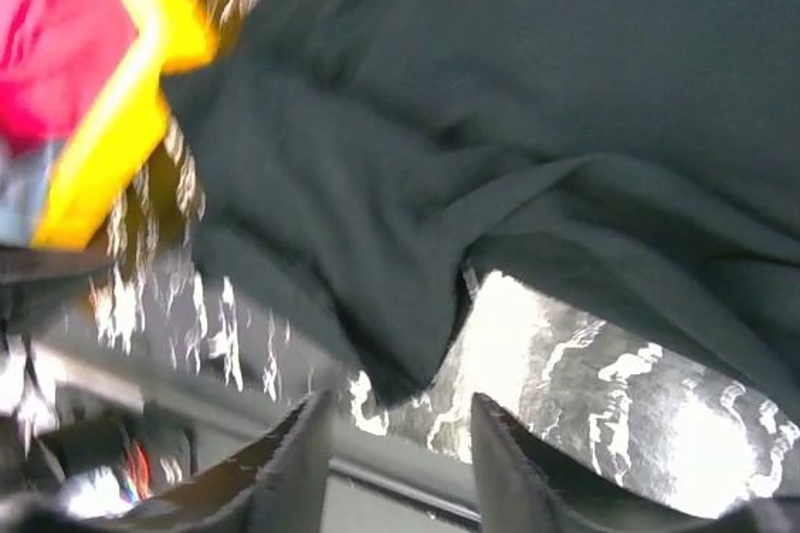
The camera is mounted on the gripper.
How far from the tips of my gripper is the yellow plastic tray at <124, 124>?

0.34 m

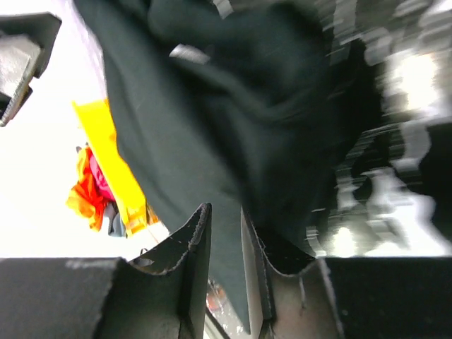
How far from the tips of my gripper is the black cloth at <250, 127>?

0.05 m

